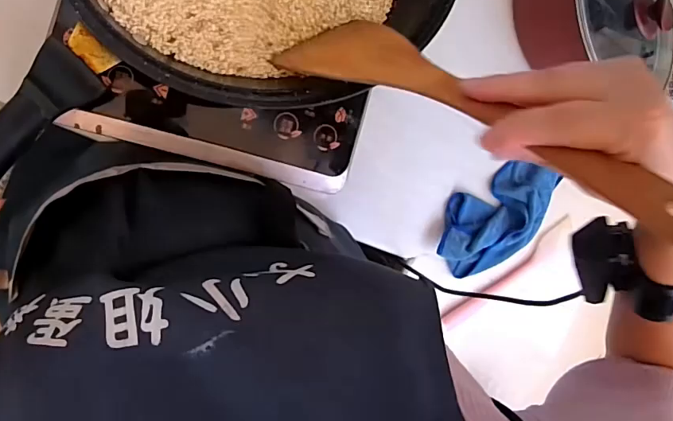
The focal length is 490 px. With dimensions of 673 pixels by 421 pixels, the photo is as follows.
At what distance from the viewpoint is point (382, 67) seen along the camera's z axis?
289 millimetres

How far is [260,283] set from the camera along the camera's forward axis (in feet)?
0.813

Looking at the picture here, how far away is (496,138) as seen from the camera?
8.70 inches

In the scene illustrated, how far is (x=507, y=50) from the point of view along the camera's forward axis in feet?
2.192

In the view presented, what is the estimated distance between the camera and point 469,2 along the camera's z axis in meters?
0.673

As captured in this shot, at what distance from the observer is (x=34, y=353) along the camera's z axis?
209mm

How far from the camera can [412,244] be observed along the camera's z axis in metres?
0.578
